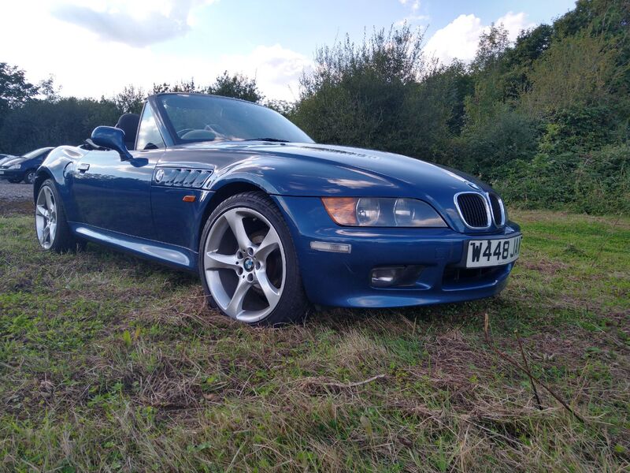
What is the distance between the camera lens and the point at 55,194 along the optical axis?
418 centimetres

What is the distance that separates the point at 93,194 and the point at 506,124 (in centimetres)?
1270

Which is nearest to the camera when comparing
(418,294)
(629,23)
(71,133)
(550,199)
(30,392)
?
(30,392)

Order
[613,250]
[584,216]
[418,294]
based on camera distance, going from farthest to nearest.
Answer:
[584,216]
[613,250]
[418,294]

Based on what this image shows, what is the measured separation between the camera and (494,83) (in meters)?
21.4

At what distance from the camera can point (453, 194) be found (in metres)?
2.32

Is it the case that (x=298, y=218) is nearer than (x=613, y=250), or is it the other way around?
(x=298, y=218)

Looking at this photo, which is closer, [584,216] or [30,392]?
[30,392]

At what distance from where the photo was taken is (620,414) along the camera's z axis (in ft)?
5.00

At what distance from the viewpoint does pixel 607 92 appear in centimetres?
1432

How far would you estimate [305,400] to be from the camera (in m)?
1.51

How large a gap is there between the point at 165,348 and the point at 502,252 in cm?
170

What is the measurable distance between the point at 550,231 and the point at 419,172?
4960 mm

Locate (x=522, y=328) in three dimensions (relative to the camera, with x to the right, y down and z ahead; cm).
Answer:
(106, 47, 240)

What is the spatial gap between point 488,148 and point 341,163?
1268 centimetres

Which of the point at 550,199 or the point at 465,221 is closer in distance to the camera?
the point at 465,221

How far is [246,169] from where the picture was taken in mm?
2463

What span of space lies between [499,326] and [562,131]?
13095 millimetres

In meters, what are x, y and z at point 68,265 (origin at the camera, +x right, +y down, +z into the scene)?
(-1.91, 0.22, 3.61)

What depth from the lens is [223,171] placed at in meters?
2.59

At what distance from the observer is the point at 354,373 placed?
174 cm

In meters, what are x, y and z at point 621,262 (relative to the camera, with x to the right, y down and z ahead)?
(2.90, 0.24, 4.42)

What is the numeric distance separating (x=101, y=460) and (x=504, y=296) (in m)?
2.47
